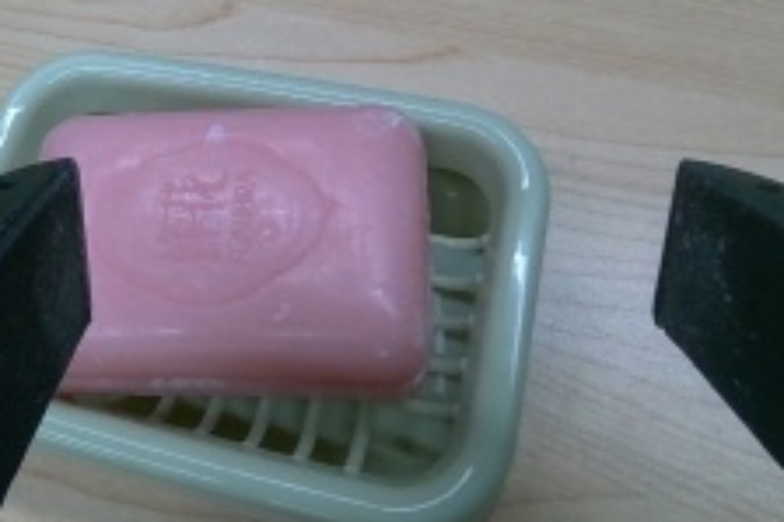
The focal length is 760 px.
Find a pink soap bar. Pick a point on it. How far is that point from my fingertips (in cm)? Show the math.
Where the fingertips would meet: at (370, 219), depth ≈ 11.2 cm
Pink soap bar: at (257, 225), depth ≈ 13.7 cm
Forward = object depth - fingertip depth = 13.7 - 11.2 = 2.5 cm
Right of the fingertips ≈ -1.8 cm
Down from the fingertips ≈ 0.3 cm
Distance = sqrt(forward^2 + right^2 + down^2) = sqrt(2.5^2 + (-1.8)^2 + 0.3^2) = 3.1 cm
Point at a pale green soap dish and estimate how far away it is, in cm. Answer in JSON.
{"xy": [386, 471], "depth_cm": 13.7}
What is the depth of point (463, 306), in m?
0.148
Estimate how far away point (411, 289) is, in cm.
13.1
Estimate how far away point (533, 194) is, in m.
0.145
